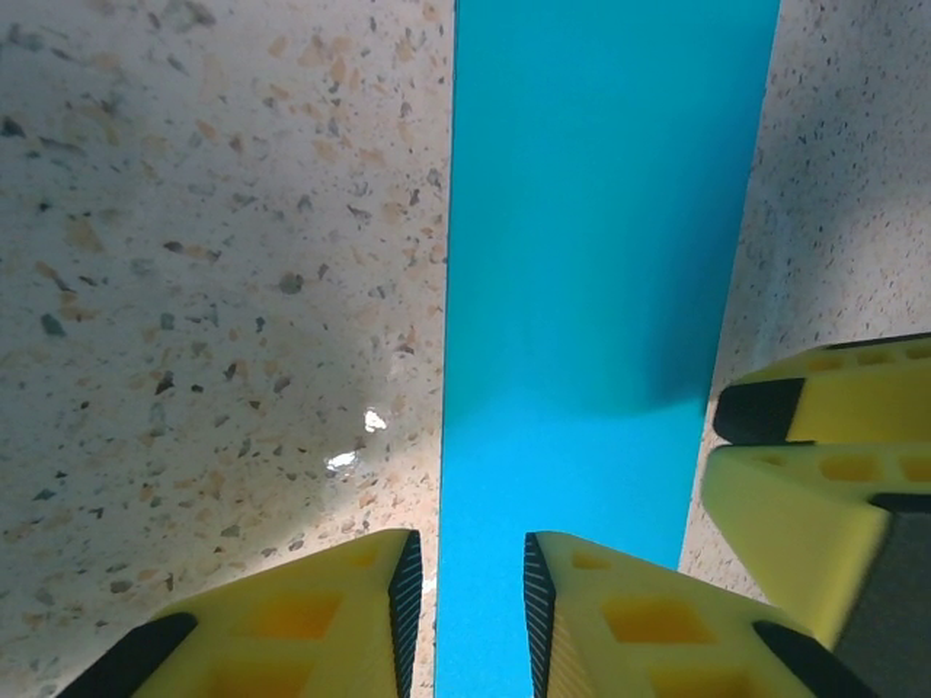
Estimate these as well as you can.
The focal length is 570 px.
the teal-blue paper sheet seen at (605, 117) side-to-side offset from the jaws - Right 0.03 m
the teal-blue paper sheet up/down offset (gripper frame) - Up 0.06 m
the teal-blue paper sheet depth - 0.12 m
